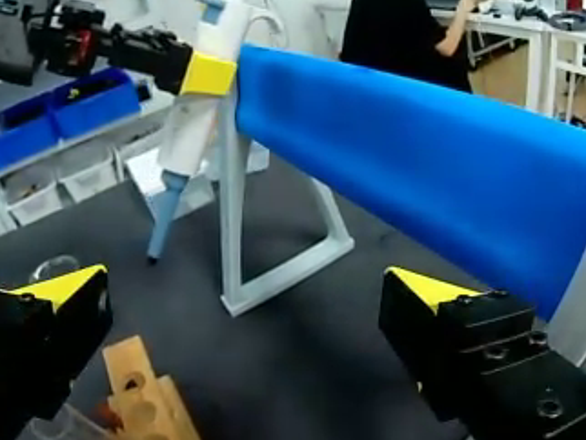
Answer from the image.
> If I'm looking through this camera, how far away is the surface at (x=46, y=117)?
Approx. 140.5 centimeters
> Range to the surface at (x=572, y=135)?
Approx. 10.2 centimeters
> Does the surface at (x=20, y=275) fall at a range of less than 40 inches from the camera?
Yes
